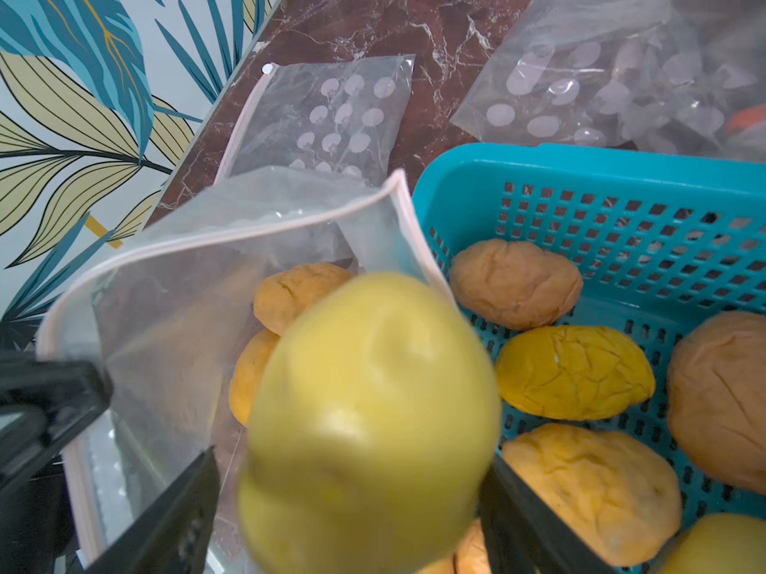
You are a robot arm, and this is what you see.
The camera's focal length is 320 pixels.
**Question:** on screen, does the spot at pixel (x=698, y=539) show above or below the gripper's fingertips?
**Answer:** In the camera image, the spot at pixel (x=698, y=539) is below the gripper's fingertips.

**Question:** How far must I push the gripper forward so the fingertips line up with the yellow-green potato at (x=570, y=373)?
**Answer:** Still 87 millimetres.

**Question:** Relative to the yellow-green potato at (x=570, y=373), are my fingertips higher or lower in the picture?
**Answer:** In the picture, the fingertips appear lower than the yellow-green potato at (x=570, y=373).

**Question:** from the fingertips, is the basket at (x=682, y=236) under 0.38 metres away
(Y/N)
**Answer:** Y

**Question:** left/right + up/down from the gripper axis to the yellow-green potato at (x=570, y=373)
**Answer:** Move 133 millimetres to the right and 43 millimetres down.

